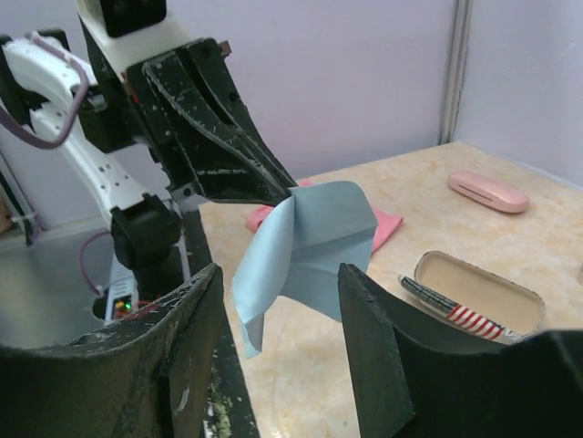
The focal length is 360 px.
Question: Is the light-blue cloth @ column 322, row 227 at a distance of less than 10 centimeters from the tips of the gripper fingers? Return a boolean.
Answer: True

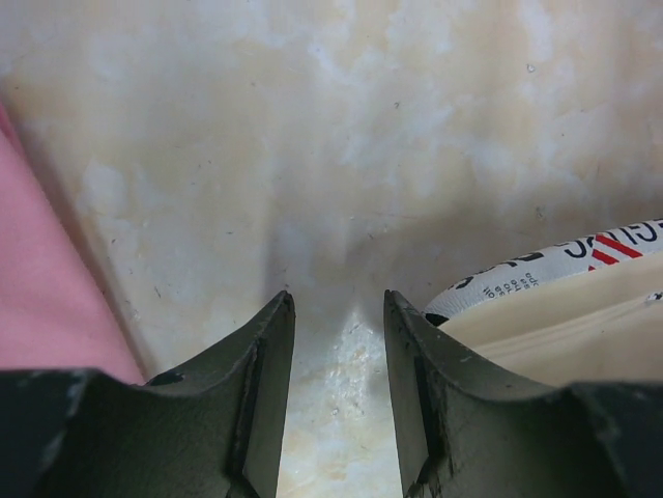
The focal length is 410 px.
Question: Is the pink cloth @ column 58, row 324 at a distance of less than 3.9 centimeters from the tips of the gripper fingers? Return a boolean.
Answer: False

